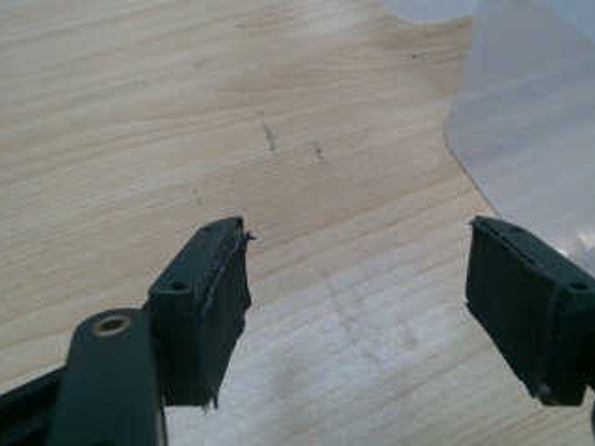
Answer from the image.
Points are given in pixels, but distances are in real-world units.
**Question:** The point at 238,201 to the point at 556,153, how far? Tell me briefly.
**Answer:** Roughly 5.2 inches.

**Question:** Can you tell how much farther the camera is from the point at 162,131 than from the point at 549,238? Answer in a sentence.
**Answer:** The point at 162,131 is 2.6 inches farther back.

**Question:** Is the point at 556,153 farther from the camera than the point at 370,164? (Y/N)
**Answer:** N

